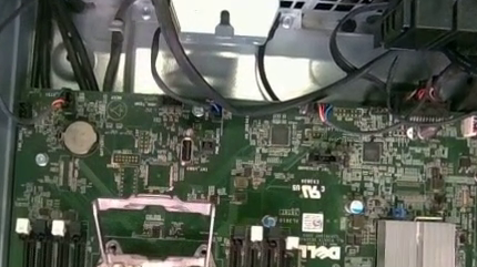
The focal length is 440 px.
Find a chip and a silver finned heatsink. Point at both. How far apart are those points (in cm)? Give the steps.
Chip: at (371, 149), depth ≈ 27.5 cm
Silver finned heatsink: at (415, 249), depth ≈ 26.2 cm
Difference across the image ≈ 6.5 cm
Depth difference = 27.5 - 26.2 = 1.3 cm
Straight-line distance = √(difference across the image² + depth difference²) = √(6.5² + 1.3²) = 6.6 cm
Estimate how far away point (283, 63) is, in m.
0.290
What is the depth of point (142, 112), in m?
0.273
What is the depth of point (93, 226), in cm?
26.9
